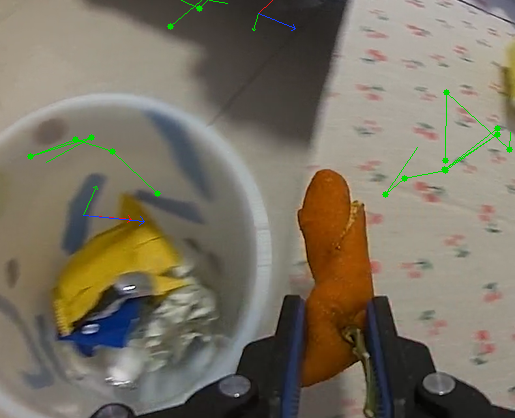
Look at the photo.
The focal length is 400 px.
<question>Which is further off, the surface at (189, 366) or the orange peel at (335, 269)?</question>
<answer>surface at (189, 366)</answer>
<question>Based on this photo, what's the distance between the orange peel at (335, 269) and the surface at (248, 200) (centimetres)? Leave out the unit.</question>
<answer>8.9</answer>
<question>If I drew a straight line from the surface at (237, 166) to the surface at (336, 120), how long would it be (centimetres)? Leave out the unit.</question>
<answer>6.5</answer>
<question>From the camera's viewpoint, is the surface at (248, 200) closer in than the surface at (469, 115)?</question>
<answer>Yes</answer>
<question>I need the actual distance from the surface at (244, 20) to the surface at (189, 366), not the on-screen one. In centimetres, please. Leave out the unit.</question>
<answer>65.1</answer>
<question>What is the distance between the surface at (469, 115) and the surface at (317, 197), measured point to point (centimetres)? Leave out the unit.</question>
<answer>17.6</answer>
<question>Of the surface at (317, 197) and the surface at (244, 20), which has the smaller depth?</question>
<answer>surface at (317, 197)</answer>
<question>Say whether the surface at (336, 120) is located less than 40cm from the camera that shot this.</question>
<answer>Yes</answer>
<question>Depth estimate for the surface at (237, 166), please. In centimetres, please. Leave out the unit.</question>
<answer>21.3</answer>
